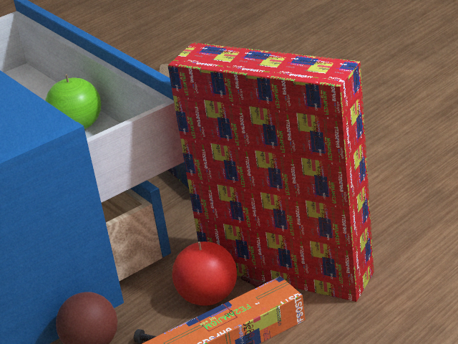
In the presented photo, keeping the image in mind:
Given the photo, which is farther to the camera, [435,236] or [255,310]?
[435,236]

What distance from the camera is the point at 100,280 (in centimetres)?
120.0

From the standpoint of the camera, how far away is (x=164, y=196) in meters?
1.414

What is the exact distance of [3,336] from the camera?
45.14 inches

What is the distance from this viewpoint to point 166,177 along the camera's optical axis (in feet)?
4.767

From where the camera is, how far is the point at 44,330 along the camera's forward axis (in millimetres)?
1177

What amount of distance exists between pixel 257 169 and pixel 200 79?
4.59 inches

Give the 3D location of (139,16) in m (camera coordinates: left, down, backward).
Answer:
(0.162, -0.280, -1.924)

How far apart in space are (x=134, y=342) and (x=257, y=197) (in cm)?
21.0

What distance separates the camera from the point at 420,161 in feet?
4.616

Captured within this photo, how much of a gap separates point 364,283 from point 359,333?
3.01 inches

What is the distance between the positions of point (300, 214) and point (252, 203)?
0.058 metres

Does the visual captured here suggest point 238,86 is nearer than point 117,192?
Yes

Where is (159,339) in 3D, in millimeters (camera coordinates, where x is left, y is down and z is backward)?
(73, 175, -1116)

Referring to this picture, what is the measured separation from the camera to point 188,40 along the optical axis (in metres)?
1.814

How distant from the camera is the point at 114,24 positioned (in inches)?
75.23

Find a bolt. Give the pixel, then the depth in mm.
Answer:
(142, 336), 1164 mm
